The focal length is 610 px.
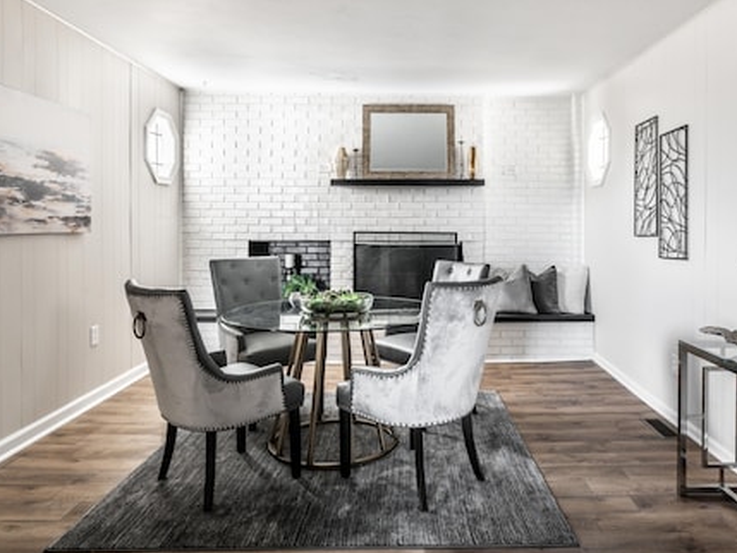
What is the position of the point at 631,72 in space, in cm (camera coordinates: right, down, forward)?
(190, -147, 432)

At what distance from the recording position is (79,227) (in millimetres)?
3807

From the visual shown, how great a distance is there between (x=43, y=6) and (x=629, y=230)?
398cm

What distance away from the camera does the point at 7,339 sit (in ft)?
10.5

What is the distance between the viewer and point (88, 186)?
3.90m

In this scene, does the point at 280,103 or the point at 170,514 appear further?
the point at 280,103

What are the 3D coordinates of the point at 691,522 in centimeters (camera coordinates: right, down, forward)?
(127, 97, 233)

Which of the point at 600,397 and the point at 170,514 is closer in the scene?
the point at 170,514

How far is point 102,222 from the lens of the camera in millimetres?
4164

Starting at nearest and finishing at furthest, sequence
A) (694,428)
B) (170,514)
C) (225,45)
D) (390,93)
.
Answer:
(170,514), (694,428), (225,45), (390,93)

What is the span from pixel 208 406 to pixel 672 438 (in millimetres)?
2466

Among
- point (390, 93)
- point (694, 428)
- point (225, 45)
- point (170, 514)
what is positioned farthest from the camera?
point (390, 93)

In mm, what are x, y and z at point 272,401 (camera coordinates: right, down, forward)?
(-416, 542, 2655)

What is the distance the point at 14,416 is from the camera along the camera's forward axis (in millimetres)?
3246

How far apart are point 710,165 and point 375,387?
2.18 meters

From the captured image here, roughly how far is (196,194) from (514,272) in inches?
119

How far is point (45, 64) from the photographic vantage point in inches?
138

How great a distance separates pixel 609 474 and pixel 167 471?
2075 millimetres

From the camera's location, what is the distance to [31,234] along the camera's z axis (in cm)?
334

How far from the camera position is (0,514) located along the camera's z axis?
2.52 m

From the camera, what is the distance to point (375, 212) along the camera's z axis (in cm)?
566

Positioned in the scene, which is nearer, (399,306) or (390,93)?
(399,306)

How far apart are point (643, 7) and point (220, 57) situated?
2802mm
